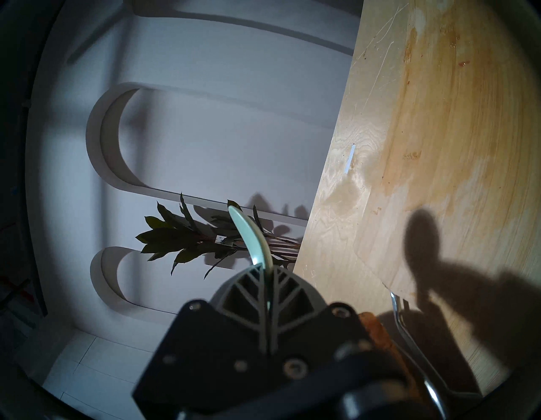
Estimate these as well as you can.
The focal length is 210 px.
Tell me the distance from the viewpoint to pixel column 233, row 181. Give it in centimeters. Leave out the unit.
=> 169.8
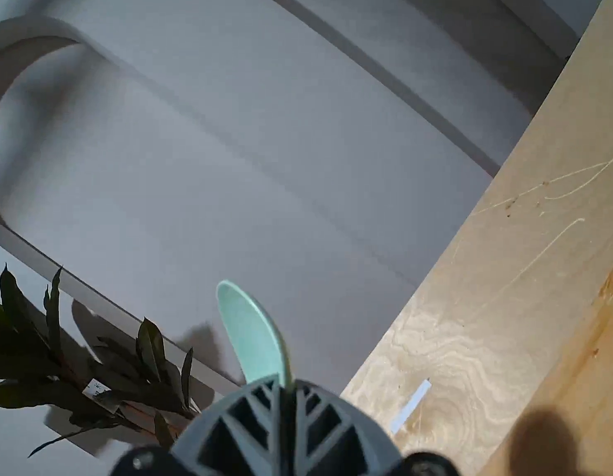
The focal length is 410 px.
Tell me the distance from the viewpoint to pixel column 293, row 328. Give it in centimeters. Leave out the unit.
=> 167.1
